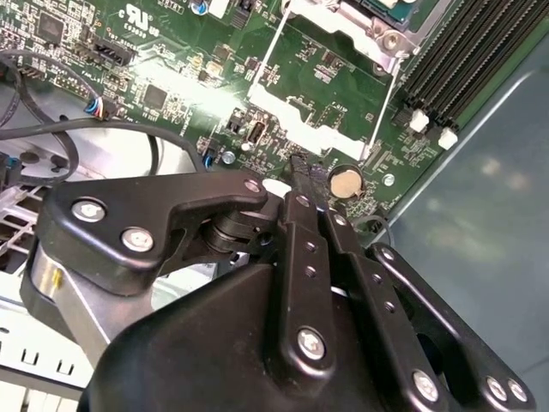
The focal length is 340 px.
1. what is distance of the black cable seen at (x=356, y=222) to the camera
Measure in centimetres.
About 22.6 cm.
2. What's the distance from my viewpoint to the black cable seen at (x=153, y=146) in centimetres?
About 20.9 cm.
